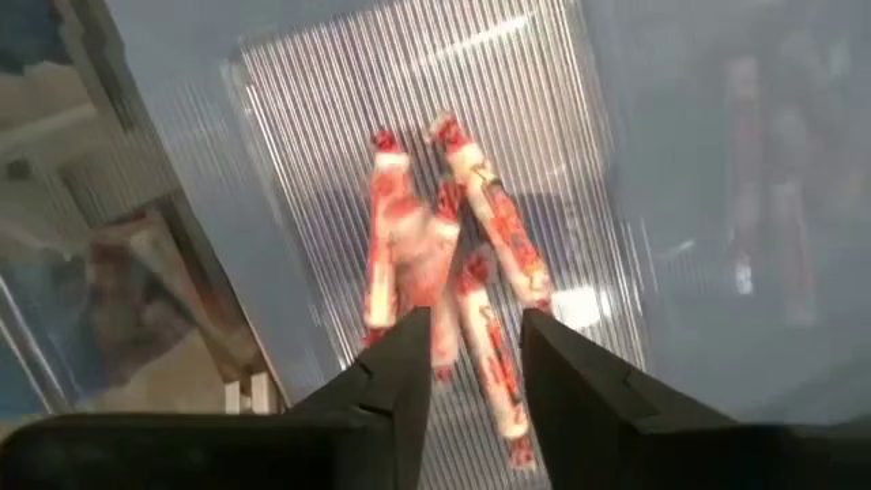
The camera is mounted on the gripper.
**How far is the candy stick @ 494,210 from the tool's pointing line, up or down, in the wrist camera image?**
up by 1.2 cm

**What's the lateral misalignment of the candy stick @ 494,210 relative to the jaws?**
right by 0.9 cm

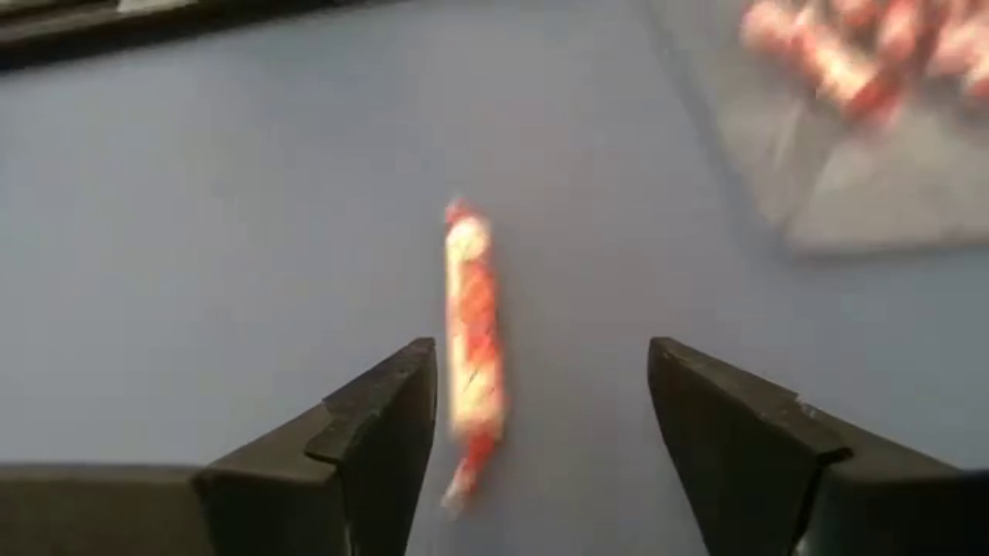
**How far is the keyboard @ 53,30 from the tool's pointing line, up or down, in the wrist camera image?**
up by 9.5 cm

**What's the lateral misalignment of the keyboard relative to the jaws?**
left by 27.1 cm

